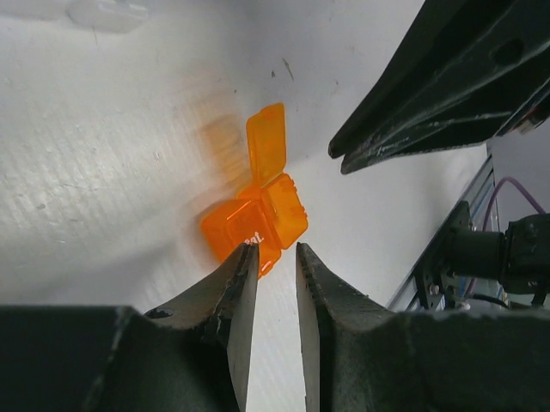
1. For this image, determine the depth of the surface at (145, 92).
a. 0.286 metres
b. 0.155 metres
b. 0.155 metres
2. Need depth of the surface at (290, 280) from the camera.
a. 1.410 metres
b. 0.769 metres
c. 0.420 metres
d. 0.229 metres
d. 0.229 metres
3. What is the true 3D distance from the surface at (190, 250) to the surface at (145, 92)?
a. 0.079 metres
b. 0.019 metres
c. 0.009 metres
d. 0.039 metres
a. 0.079 metres
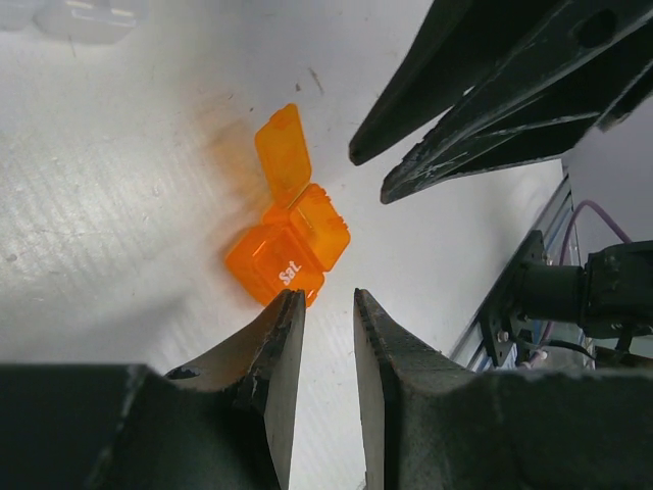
4. For this image, determine the depth of the surface at (4, 337).
a. 0.123 metres
b. 0.229 metres
c. 0.429 metres
a. 0.123 metres
5. Need depth of the surface at (403, 169) from the camera.
a. 0.207 metres
b. 0.140 metres
b. 0.140 metres
6. What is the true 3D distance from the surface at (403, 169) to the surface at (265, 69)?
a. 0.101 metres
b. 0.027 metres
c. 0.052 metres
a. 0.101 metres
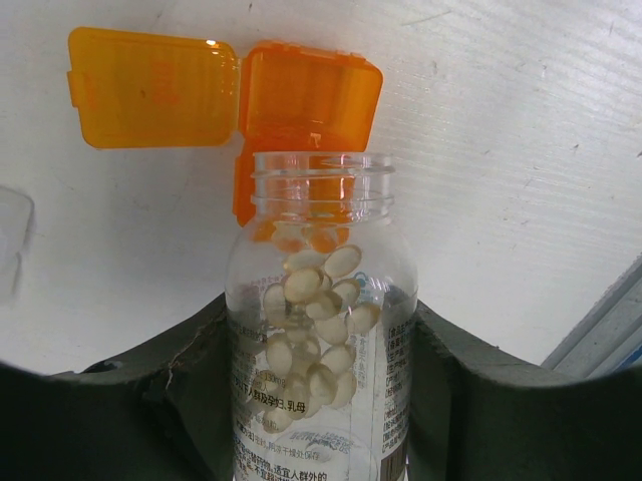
7. For this image, determine the depth of the surface at (292, 278).
a. 0.093 metres
b. 0.056 metres
c. 0.034 metres
a. 0.093 metres
8. Need depth of the surface at (578, 131) from the camera.
a. 0.149 metres
b. 0.095 metres
a. 0.149 metres
9. What is the true 3D distance from the surface at (434, 21) to the surface at (292, 278)?
a. 0.046 metres
b. 0.094 metres
b. 0.094 metres
